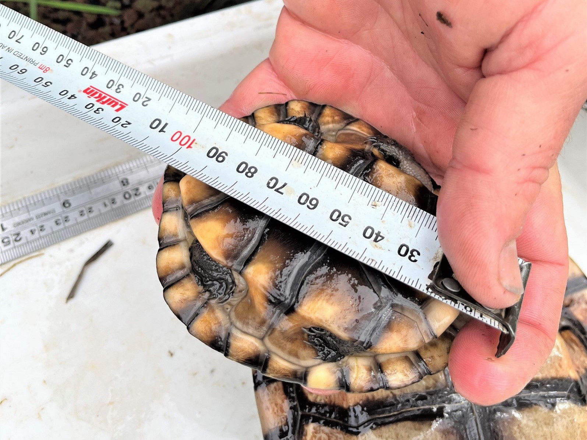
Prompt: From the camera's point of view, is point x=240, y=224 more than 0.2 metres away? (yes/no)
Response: no

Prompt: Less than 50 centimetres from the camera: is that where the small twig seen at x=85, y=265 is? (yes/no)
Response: yes

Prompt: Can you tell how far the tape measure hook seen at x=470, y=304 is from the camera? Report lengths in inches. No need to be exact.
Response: approximately 5 inches

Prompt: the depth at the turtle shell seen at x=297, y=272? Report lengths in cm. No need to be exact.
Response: approximately 15 centimetres

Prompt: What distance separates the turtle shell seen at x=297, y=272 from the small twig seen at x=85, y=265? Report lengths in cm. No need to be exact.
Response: approximately 13 centimetres

